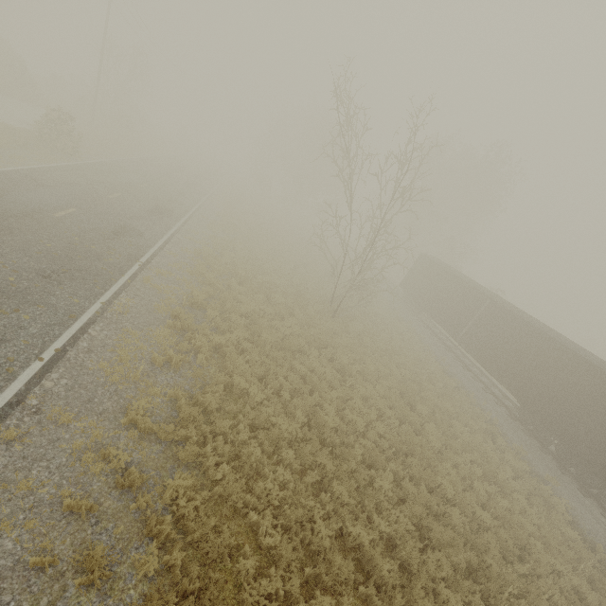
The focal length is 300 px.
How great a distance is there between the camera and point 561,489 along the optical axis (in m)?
12.9

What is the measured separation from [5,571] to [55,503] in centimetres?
93

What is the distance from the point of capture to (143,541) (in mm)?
5137

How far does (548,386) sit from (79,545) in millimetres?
18902

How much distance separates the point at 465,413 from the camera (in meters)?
15.6

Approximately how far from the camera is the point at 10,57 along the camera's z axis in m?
30.6

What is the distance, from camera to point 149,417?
7.09 meters

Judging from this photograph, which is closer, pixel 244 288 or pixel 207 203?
pixel 244 288

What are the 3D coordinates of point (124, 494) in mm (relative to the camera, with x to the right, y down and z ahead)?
(-3274, 3518, 5559)

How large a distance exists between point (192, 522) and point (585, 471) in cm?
1678

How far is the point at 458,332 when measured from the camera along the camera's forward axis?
21047mm

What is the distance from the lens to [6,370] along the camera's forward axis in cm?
624

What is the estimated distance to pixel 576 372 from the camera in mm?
14352

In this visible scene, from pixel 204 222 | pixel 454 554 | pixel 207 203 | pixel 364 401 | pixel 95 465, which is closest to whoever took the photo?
pixel 95 465

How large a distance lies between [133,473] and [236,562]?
254 cm

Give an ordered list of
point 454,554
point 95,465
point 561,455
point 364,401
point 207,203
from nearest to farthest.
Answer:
point 95,465
point 454,554
point 364,401
point 561,455
point 207,203

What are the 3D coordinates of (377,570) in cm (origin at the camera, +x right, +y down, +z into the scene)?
(158, 567, 643)

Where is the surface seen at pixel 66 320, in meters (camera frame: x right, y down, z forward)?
(-6.33, 0.47, 8.12)

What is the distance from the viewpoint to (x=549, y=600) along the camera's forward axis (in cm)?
809

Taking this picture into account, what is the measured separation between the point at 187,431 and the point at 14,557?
121 inches

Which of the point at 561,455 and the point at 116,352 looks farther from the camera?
the point at 561,455

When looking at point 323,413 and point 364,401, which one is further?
point 364,401
